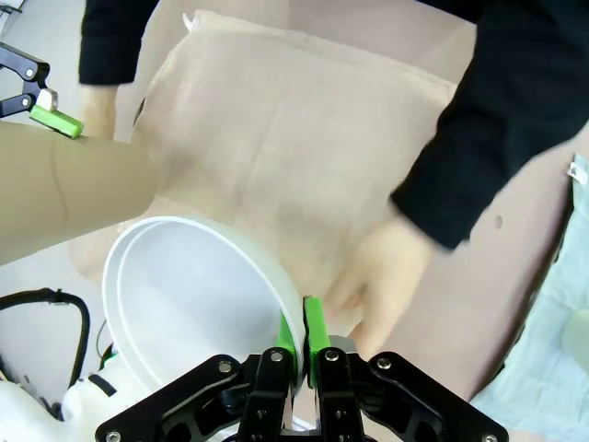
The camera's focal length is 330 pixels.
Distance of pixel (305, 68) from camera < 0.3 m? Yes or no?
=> No
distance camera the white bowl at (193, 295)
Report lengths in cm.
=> 16.5 cm
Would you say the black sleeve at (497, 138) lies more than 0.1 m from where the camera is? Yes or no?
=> Yes
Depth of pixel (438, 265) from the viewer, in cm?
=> 37.6 cm
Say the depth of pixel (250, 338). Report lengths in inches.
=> 6.5 in
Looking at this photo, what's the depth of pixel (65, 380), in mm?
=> 1674 mm
